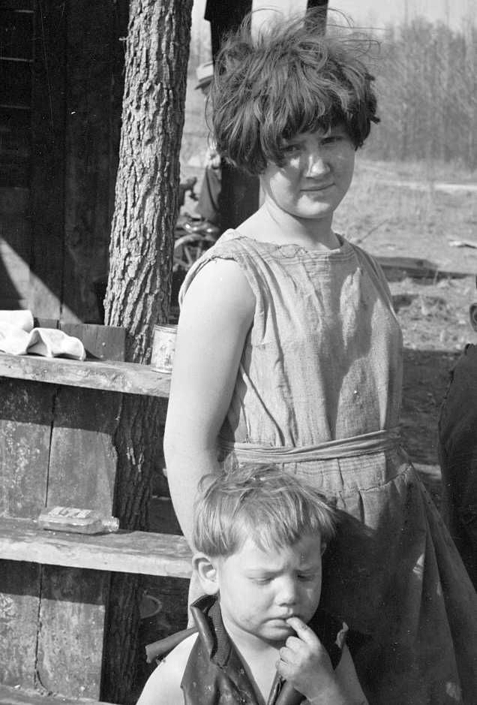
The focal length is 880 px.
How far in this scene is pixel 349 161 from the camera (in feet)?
6.18

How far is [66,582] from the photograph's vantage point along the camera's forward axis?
2945mm

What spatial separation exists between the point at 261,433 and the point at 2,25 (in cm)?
422

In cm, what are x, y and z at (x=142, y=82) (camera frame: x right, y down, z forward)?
(-34, -95, 311)

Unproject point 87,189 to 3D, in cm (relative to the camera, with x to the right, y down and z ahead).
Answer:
(-91, -98, 531)

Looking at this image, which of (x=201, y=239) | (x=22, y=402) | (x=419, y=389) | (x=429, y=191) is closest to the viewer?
(x=22, y=402)

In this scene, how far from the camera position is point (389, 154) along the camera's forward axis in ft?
72.8

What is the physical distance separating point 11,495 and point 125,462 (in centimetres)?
40

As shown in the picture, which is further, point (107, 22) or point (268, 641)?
point (107, 22)

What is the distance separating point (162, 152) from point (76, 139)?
7.51 ft

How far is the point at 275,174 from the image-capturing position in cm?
186

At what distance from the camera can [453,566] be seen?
2047mm

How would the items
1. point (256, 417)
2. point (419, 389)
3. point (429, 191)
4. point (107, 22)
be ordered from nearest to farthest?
point (256, 417) → point (107, 22) → point (419, 389) → point (429, 191)

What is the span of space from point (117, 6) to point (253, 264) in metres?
3.77

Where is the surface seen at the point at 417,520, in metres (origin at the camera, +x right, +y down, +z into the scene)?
(0.40, 0.38, 1.98)

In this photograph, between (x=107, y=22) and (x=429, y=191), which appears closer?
(x=107, y=22)

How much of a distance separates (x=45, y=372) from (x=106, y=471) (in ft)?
1.36

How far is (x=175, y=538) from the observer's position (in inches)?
114

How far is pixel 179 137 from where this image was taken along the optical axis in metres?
3.22

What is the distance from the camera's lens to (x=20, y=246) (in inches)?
217

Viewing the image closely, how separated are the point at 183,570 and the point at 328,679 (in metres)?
1.03

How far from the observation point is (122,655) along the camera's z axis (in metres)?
3.15

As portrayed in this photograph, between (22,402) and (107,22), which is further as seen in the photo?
(107,22)
